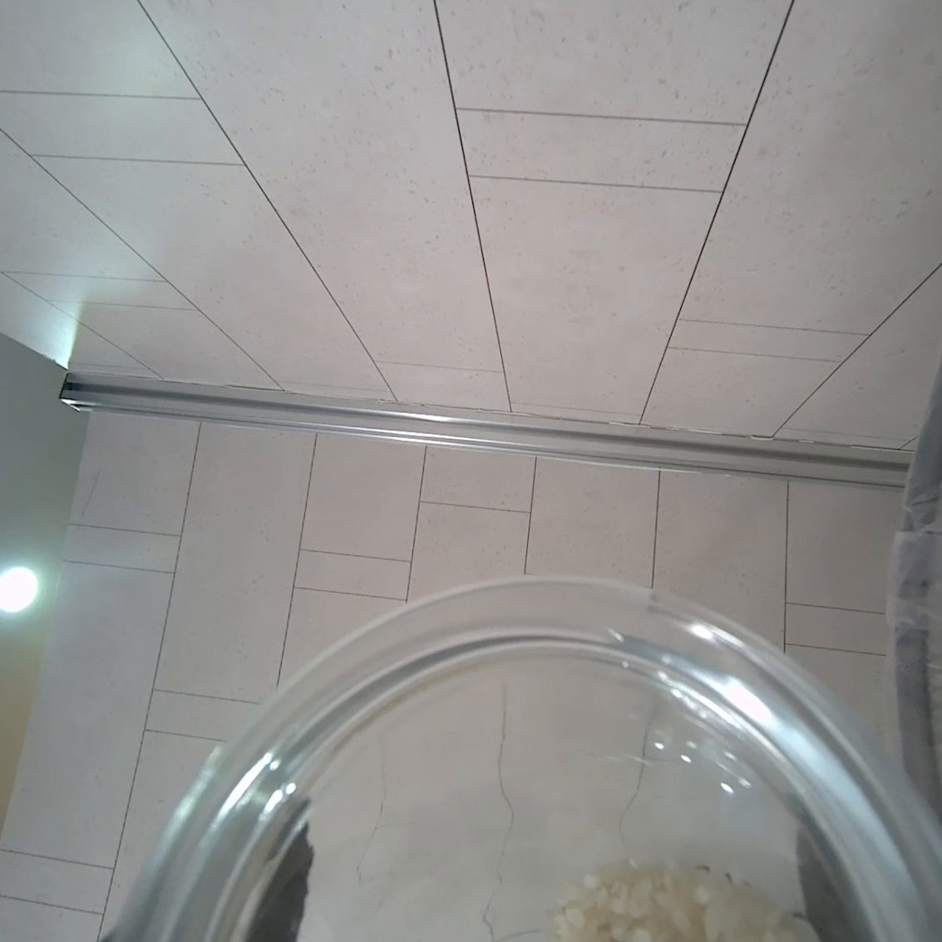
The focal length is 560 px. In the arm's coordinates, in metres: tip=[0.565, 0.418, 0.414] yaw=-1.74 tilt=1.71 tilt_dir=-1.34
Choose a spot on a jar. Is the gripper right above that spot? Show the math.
Jar: pixel (545, 722)
Where the gripper would land: (724, 842)
Gap right in the picture ≈ 0.013 m, after correcting for the viewing angle (in raw pixels, the point is left of the landing spot)
Gap up in the picture ≈ -0.001 m
Picture right, in the arm's axes = (cos(yaw), sin(yaw)) = (cos(-1.74), sin(-1.74)) = (-0.168, -0.986)
Picture up, in the arm's axes = (-sin(yaw), cos(yaw)) = (0.986, -0.168)
Move = gap right × picture right + gap up × picture up = 0.013 × (-0.168, -0.986) + (-0.001) × (0.986, -0.168) = (-0.003, -0.013) m
Target = tip + move = (0.565, 0.418) + (-0.003, -0.013) = (0.562, 0.405) m
Distance to move = √((-0.003)² + (-0.013)²) = 0.013 m
Lined up (within 0.02 m)? 0.013 < 0.02, so yes
